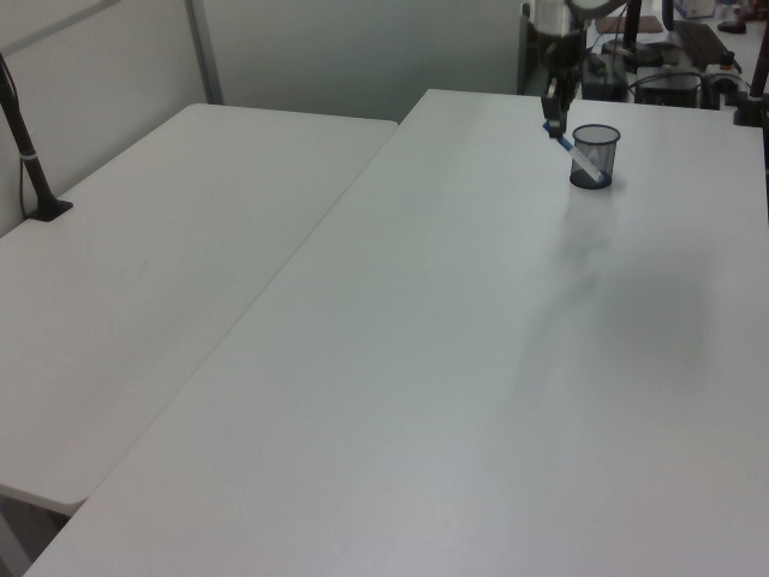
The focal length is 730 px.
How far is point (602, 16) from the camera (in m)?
0.985
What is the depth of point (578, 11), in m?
0.992
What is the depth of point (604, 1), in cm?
96.1
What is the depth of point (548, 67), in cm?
115.4
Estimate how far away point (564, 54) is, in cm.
113.2
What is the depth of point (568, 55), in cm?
113.3
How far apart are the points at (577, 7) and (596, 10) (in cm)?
2.6
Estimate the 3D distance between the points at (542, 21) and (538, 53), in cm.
5.9
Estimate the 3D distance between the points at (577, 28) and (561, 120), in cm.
16.1
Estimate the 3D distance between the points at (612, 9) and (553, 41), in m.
0.164
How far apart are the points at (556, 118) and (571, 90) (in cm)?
5.7
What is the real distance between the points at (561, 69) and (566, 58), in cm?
1.8
